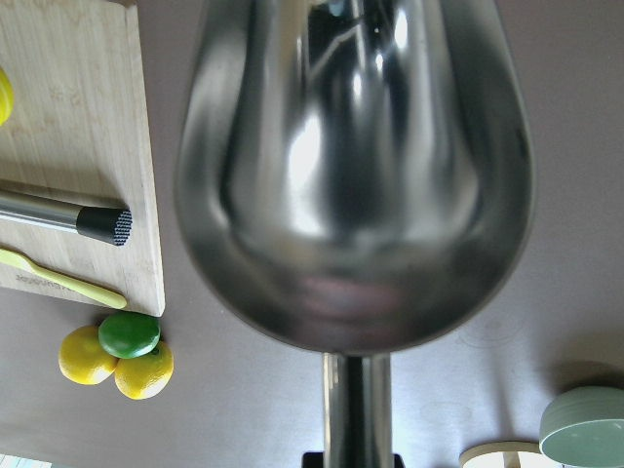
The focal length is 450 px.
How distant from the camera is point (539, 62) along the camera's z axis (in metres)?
0.281

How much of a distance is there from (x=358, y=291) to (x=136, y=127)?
259mm

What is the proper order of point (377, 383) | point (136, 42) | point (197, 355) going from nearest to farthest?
point (377, 383), point (136, 42), point (197, 355)

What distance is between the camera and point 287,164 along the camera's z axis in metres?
0.146

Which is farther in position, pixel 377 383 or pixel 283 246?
pixel 283 246

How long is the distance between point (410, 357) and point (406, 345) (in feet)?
1.323

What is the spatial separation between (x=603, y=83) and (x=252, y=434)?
0.674 meters

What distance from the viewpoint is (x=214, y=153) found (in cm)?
16.3

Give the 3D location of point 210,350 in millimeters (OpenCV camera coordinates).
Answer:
(-129, 147, 563)

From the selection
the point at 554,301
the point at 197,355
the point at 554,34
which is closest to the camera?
the point at 554,34

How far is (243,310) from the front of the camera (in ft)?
0.490

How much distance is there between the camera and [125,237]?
387mm

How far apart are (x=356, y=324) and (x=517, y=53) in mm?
231

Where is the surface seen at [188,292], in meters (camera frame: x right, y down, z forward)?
(-0.134, 0.064, 0.485)

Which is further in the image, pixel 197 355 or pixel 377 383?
pixel 197 355

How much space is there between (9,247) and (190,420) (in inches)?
16.23

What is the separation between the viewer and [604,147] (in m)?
0.315

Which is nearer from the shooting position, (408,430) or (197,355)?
(197,355)

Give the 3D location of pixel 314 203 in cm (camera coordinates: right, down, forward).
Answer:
(0.0, -0.9, 13.9)

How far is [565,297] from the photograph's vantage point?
0.425 m

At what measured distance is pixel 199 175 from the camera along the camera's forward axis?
16.6cm

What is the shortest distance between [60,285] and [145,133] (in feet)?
0.750

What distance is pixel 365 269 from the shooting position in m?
0.135
